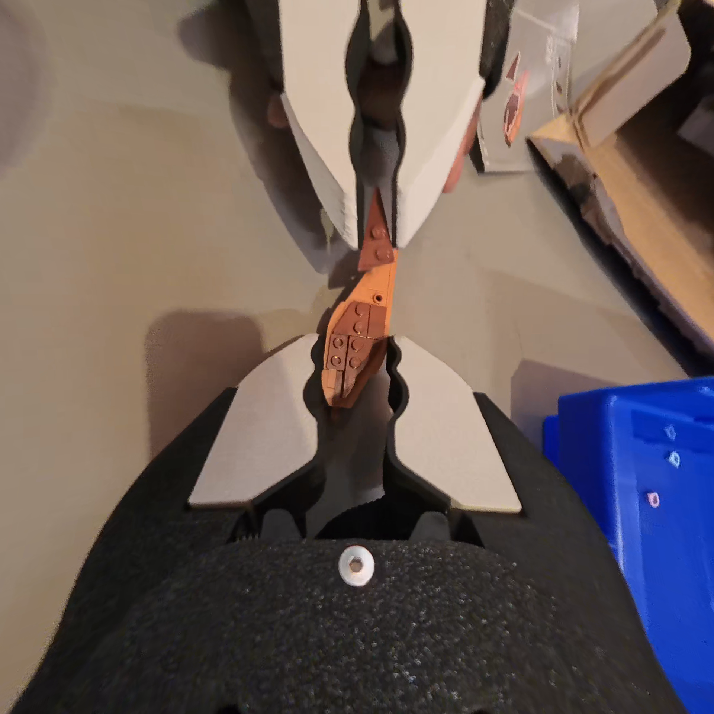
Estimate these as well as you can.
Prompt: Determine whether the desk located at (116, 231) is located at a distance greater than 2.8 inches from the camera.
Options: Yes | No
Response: Yes

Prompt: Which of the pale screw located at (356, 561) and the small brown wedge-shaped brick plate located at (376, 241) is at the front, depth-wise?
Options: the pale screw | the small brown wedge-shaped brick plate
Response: the pale screw

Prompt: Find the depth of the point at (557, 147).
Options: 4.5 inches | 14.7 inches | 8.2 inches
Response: 8.2 inches

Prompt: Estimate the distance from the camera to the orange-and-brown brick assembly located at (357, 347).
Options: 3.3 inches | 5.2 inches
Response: 5.2 inches

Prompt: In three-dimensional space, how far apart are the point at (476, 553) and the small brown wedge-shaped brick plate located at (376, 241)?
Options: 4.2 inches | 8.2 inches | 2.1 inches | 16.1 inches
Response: 4.2 inches

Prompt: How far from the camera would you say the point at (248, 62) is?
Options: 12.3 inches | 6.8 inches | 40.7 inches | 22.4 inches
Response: 6.8 inches

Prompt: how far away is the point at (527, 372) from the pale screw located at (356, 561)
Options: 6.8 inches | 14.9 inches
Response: 6.8 inches

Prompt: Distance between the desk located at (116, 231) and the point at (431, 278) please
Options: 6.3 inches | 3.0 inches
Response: 6.3 inches

